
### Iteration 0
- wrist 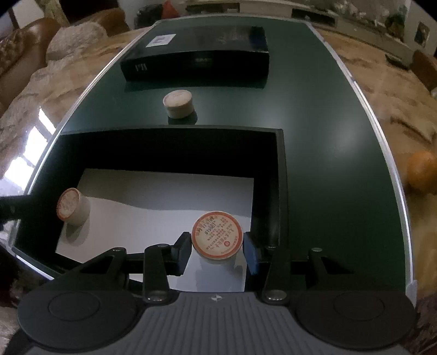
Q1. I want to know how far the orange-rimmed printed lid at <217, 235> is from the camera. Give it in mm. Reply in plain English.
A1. Approximately 144 mm.

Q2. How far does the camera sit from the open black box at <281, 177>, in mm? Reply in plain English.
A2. 144 mm from the camera.

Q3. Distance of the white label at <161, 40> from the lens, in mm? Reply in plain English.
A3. Depth: 318 mm.

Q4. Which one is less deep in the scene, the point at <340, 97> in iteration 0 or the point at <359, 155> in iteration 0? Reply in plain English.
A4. the point at <359, 155> in iteration 0

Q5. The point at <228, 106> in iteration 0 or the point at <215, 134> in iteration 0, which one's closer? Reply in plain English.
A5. The point at <215, 134> in iteration 0 is closest.


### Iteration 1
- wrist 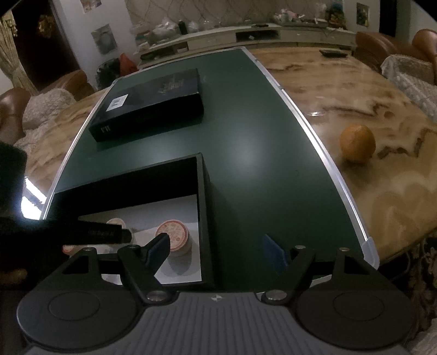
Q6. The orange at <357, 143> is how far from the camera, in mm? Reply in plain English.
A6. About 248 mm.

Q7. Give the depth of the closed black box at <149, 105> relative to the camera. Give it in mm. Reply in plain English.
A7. Roughly 374 mm.

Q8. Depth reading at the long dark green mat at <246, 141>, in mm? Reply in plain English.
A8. Approximately 328 mm.

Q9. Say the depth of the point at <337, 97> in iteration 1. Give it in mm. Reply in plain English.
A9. Roughly 399 mm from the viewpoint.

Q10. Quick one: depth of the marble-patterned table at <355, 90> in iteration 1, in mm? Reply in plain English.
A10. It's about 416 mm away.

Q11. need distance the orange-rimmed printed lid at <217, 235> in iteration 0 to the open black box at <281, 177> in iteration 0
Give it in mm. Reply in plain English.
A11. Somewhere around 62 mm.

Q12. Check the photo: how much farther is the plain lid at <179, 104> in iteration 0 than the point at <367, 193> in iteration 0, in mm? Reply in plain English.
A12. Around 51 mm, I think.

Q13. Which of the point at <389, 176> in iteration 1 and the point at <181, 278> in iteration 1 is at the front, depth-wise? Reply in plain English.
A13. I'd say the point at <181, 278> in iteration 1.

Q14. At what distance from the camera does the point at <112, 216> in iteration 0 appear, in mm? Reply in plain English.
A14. Looks like 198 mm.

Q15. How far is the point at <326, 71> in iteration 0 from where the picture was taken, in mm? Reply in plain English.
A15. Roughly 313 mm.

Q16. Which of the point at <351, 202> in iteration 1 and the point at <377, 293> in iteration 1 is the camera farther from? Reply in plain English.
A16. The point at <351, 202> in iteration 1 is the more distant one.

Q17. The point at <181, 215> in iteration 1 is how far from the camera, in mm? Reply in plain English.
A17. 261 mm or so.

